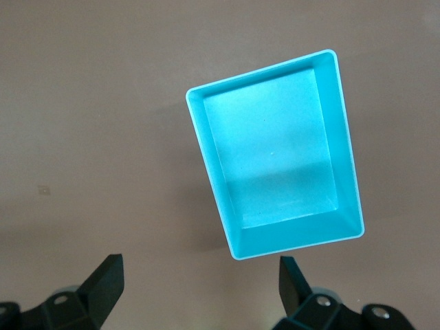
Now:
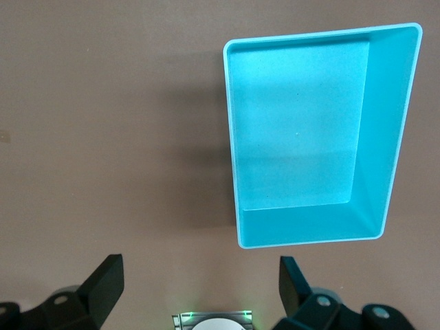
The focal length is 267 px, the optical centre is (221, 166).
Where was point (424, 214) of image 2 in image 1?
[420, 211]
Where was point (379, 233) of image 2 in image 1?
[361, 231]
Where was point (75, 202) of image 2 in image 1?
[101, 238]
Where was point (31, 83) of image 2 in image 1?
[62, 147]
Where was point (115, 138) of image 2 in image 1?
[126, 180]
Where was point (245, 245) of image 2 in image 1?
[238, 256]
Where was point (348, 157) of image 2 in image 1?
[324, 167]
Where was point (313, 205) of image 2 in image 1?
[304, 216]
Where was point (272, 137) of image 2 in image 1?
[251, 159]
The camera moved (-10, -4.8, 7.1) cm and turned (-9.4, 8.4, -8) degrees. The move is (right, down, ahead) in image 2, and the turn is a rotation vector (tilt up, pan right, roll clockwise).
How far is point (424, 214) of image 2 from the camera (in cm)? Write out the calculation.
Match in image 1: (420, 211)
Lens distortion: small
Without the rotation = (420, 211) rotated by (9.4, -8.4, 8) degrees = (357, 187)
Shift in x = 357 - 424 = -67 px
Pixels from centre = 357 - 221 = 136 px
Depth = (focal length × move right - pixels from centre × move ahead) / shift = (267 × (-10) - 136 × 7.1) / (-67) = (-2670 - 965.6) / (-67) = -3635.6 / (-67) = 54.3 cm
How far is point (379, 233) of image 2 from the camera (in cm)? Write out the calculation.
Match in image 1: (361, 231)
Lens distortion: small
Without the rotation = (361, 231) rotated by (9.4, -8.4, 8) degrees = (305, 198)
Shift in x = 305 - 379 = -74 px
Pixels from centre = 305 - 221 = 84 px
Depth = (focal length × move right - pixels from centre × move ahead) / shift = (267 × (-10) - 84 × 7.1) / (-74) = (-2670 - 596.4) / (-74) = -3266.4 / (-74) = 44.1 cm
